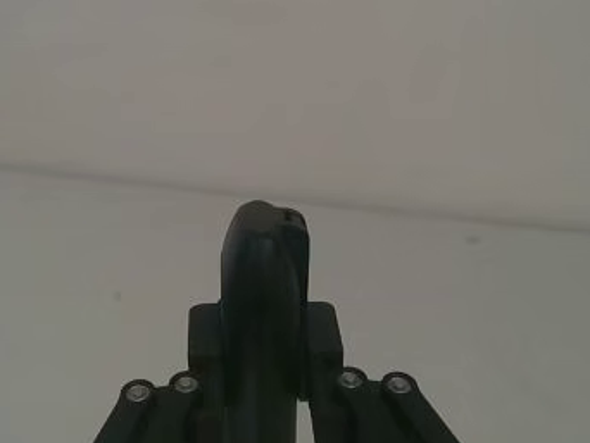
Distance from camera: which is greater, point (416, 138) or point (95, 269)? point (416, 138)
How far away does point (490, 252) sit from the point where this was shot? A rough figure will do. 0.46 meters
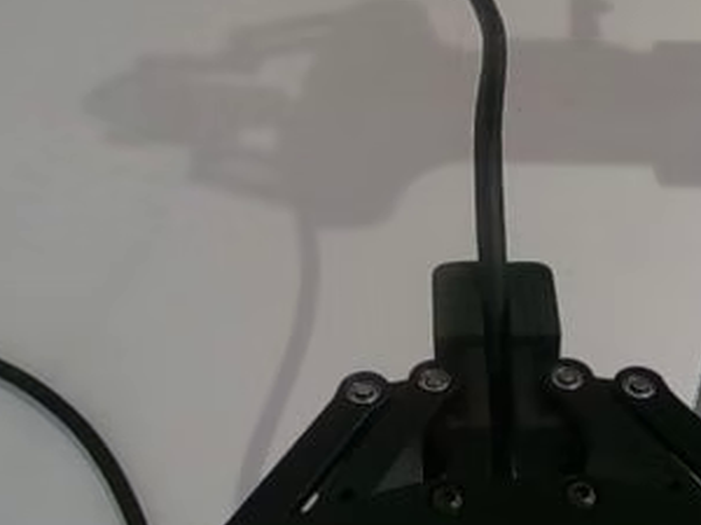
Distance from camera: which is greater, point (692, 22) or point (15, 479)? point (692, 22)
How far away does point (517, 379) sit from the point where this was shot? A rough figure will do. 0.16 meters
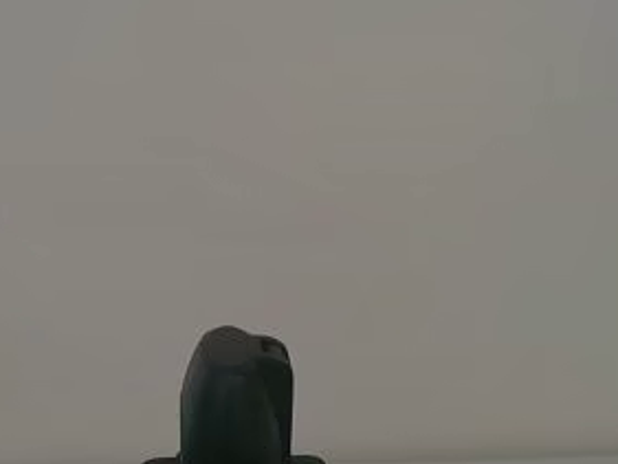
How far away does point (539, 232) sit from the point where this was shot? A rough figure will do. 0.58 meters
